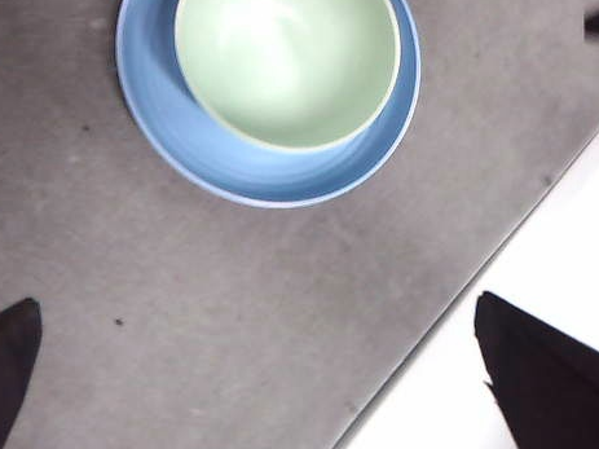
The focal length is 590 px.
Input: Does the hand's line of travel pass the green bowl seen at (290,39) at a distance of 1 cm or less? Write 1 for yes and 0 for no.
Output: 0
Input: State the lateral offset of the blue plate seen at (238,170) with respect to the gripper tips. [centimetres]
Output: 1.5 cm left
Input: Estimate how much forward motion is left before the fingertips draw level with the green bowl seen at (290,39). [centimetres]
Output: roughly 30.2 cm
Input: How far in front of the tool tip does the blue plate seen at (238,170) sit along the tool axis, ignoring sideways offset in centimetres?
Output: roughly 25.5 cm
